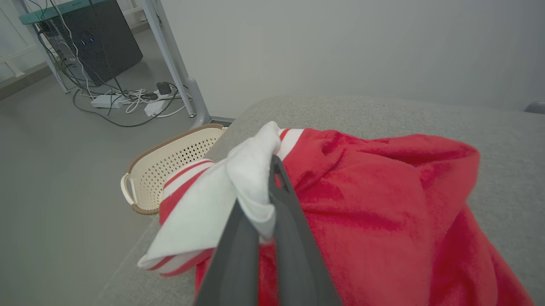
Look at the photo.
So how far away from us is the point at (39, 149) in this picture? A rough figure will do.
106 centimetres
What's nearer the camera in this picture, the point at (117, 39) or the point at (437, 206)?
the point at (437, 206)
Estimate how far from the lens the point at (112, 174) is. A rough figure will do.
85 centimetres
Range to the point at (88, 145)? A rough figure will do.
102 centimetres
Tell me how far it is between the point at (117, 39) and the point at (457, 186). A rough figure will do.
204 centimetres
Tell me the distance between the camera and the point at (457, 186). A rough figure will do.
14 centimetres
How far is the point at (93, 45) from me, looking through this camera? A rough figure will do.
138 centimetres
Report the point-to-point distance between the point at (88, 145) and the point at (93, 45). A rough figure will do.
83 centimetres
